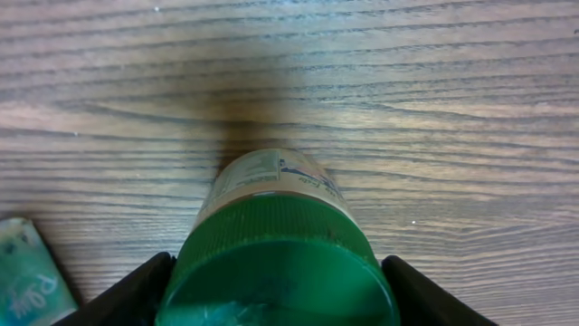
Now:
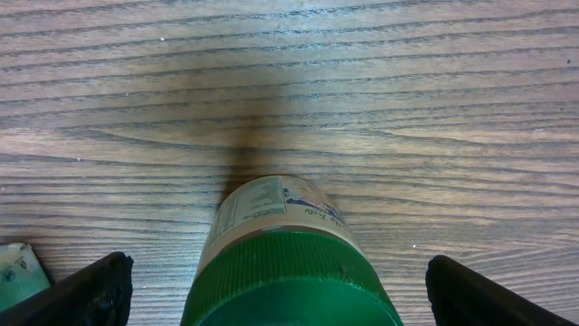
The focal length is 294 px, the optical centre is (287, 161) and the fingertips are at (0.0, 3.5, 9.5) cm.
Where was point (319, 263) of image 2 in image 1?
[307, 225]
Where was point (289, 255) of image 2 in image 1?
[277, 217]
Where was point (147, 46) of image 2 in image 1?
[141, 17]
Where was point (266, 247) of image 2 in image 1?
[255, 209]
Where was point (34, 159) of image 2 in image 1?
[32, 134]
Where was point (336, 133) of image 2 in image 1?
[334, 107]
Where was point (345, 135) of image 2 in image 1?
[344, 108]
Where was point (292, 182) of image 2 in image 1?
[289, 154]
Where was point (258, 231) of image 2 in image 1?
[249, 195]
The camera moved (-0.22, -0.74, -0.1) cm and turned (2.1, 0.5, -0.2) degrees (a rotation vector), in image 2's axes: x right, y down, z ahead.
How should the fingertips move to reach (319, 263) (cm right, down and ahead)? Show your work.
Same point in image 1: (307, 225)
Lens distortion: small
With the camera's turn undone = (307, 225) rotated by (-2.1, -0.5, 0.2) degrees = (304, 236)
Parallax in y = 236 - 263 = -27 px
Pixels from centre = 236 - 161 = 75 px
Depth = (focal length * move down - pixels from centre * move ahead) / parallax = (294 * (-0.74) - 75 * (-0.1)) / (-27) = (-217.56 - (-7.5)) / (-27) = -210.06 / (-27) = 7.8 cm
Right of the camera = (x - centre x) * depth / focal length = (319 - 287) * 7.8 / 294 = 0.8 cm
Down from the camera = (y - centre y) * depth / focal length = (263 - 161) * 7.8 / 294 = 2.7 cm
Offset = (right, down, depth) - fingertips = (0.8, 2.7, 7.8) - (0.0, 3.5, 9.5) = (0.8, -0.8, -1.7) cm
Between the fingers? maybe
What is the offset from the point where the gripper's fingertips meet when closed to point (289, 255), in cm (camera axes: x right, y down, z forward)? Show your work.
Same point in image 1: (277, 217)
Lens distortion: small
With the camera's turn undone = (277, 217) rotated by (-2.1, -0.5, 0.2) degrees = (274, 228)
Parallax in y = 228 - 255 = -27 px
Pixels from centre = 228 - 161 = 67 px
Depth = (focal length * move down - pixels from centre * move ahead) / parallax = (294 * (-0.74) - 67 * (-0.1)) / (-27) = (-217.56 - (-6.7)) / (-27) = -210.86 / (-27) = 7.8 cm
Right of the camera = (x - centre x) * depth / focal length = (289 - 287) * 7.8 / 294 = 0.1 cm
Down from the camera = (y - centre y) * depth / focal length = (255 - 161) * 7.8 / 294 = 2.5 cm
Offset = (right, down, depth) - fingertips = (0.1, 2.5, 7.8) - (0.0, 3.5, 9.5) = (0.1, -1.0, -1.7) cm
Between the fingers? maybe
